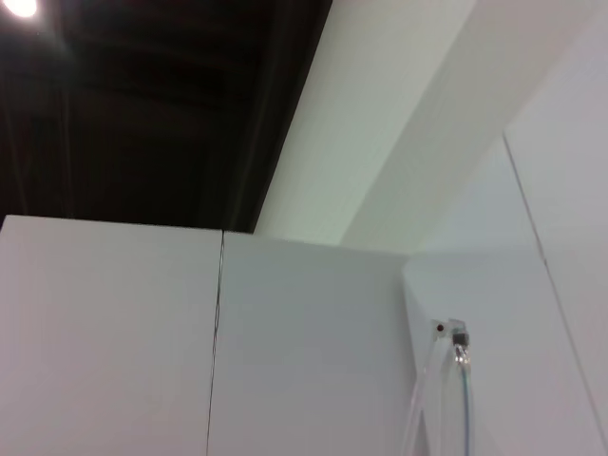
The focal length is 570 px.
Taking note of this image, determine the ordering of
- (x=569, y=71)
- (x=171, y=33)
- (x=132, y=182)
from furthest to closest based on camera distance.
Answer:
1. (x=132, y=182)
2. (x=171, y=33)
3. (x=569, y=71)

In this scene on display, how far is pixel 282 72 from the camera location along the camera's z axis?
2415mm

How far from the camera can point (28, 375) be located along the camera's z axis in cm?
85.6

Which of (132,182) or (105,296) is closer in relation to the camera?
(105,296)

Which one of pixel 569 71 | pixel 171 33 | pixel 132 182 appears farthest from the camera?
pixel 132 182

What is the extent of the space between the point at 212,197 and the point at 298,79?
1.329 m

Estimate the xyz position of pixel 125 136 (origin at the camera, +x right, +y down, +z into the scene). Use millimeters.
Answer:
(-997, -502, 3124)

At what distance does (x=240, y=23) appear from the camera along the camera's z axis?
8.371 ft

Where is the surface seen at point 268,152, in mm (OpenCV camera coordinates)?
(-210, -382, 2859)

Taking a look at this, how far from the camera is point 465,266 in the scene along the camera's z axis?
0.823m

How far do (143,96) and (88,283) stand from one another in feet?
7.006

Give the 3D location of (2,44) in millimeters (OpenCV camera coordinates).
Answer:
(-1377, -828, 2592)

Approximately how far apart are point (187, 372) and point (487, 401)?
44.2cm

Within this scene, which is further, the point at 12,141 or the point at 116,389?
the point at 12,141

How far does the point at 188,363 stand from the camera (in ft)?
2.943

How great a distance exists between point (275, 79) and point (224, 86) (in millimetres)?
493

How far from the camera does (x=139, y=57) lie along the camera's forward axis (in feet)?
8.788

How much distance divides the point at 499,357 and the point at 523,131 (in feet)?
0.925

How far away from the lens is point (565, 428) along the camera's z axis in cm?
59.1

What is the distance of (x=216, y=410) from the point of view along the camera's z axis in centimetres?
86.9

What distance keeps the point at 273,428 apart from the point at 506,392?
354mm

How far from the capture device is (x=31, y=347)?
876mm
